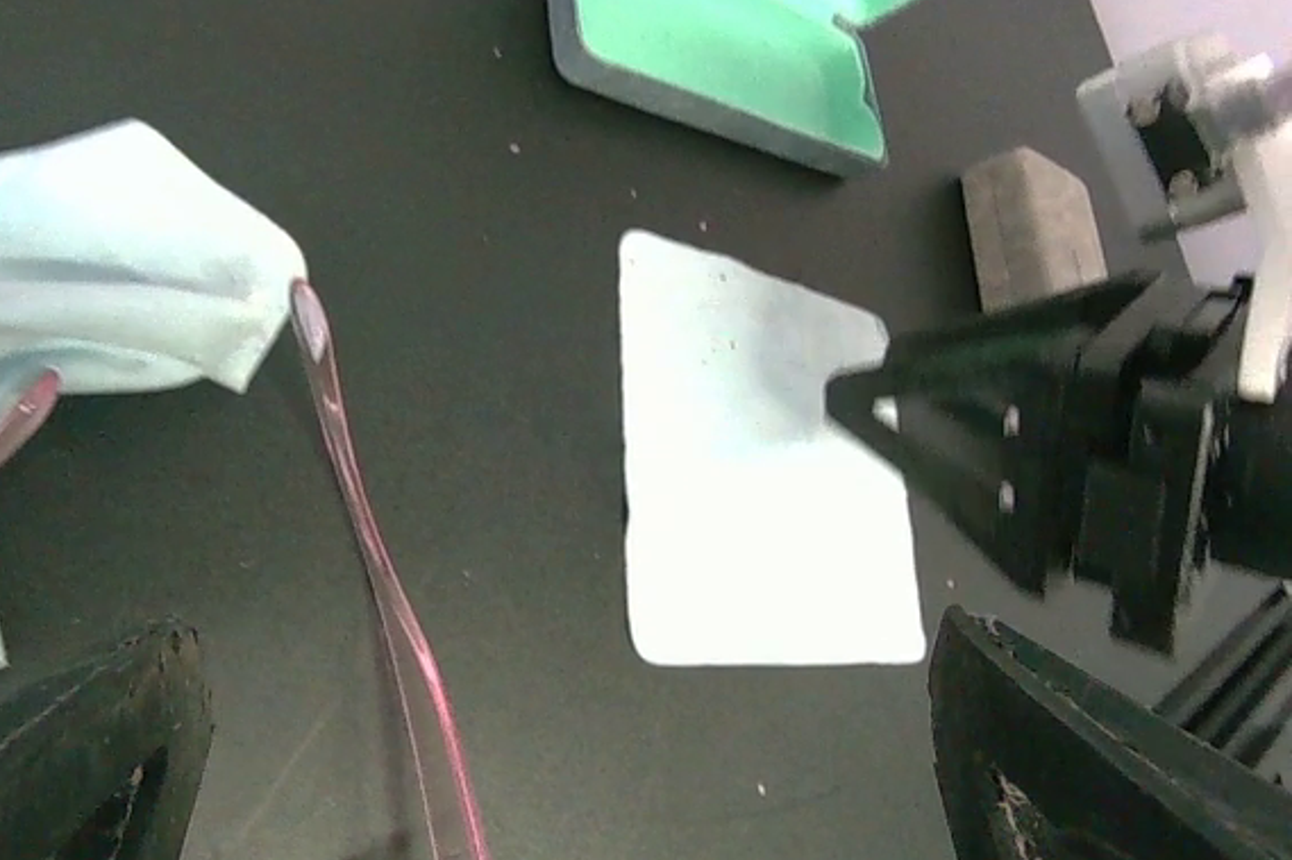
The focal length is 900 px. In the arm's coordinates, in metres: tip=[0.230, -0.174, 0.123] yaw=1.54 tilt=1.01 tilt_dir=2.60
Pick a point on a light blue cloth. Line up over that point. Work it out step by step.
Light blue cloth: at (89, 257)
Going straight down, the gripper lands at: (231, 684)
Gap right in the picture ≈ -0.044 m
Gap up in the picture ≈ 0.081 m
Picture right, in the arm's axes = (cos(yaw), sin(yaw)) = (cos(1.54), sin(1.54)) = (0.031, 1.000)
Picture up, in the arm's axes = (-sin(yaw), cos(yaw)) = (-1.000, 0.031)
Move = gap right × picture right + gap up × picture up = -0.044 × (0.031, 1.000) + 0.081 × (-1.000, 0.031) = (-0.082, -0.041) m
Goal = tip + move = (0.230, -0.174) + (-0.082, -0.041) = (0.148, -0.215) m
Length of the move = √((-0.082)² + (-0.041)²) = 0.092 m
Lined up before the move (within 0.02 m)? 0.092 ≥ 0.02, so no
